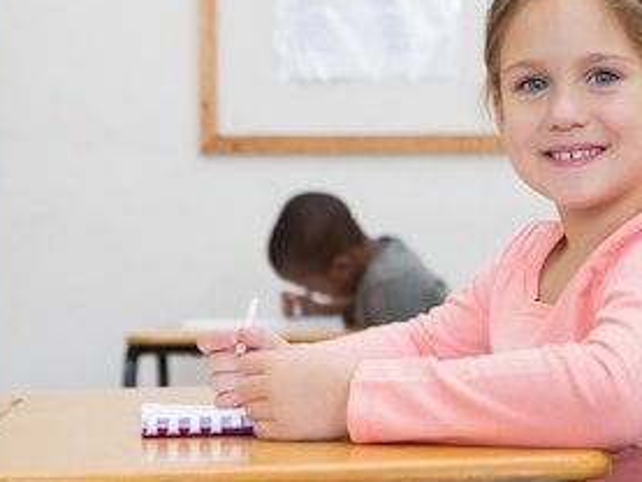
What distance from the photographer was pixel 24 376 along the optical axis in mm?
3037

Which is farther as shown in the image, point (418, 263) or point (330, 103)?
point (330, 103)

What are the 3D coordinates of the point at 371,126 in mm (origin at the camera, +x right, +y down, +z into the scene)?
(118, -266, 3073)

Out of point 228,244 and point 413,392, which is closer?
point 413,392

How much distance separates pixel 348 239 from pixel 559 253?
1.41 m

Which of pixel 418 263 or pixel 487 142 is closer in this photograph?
pixel 418 263

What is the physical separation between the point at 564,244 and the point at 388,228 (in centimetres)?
182

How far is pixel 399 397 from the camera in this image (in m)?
0.95

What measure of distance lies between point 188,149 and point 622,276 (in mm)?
2146

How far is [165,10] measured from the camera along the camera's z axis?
3.08 m

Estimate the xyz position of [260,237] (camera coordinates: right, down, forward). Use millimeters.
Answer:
(-136, -8, 3069)

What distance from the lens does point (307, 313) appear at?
8.96 ft

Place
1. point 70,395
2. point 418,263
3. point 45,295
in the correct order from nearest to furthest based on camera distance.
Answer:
point 70,395 < point 418,263 < point 45,295

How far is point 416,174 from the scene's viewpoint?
121 inches

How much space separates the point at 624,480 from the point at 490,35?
1.46 ft

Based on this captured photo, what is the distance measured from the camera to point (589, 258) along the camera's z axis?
1111 mm

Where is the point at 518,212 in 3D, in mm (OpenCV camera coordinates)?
(463, -68, 3088)

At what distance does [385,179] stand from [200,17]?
560 millimetres

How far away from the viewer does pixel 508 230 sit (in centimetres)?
309

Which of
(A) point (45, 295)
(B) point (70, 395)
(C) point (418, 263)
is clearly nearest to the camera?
(B) point (70, 395)

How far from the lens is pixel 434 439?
0.94 meters

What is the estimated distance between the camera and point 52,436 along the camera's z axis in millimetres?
1037

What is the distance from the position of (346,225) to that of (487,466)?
1.81 meters
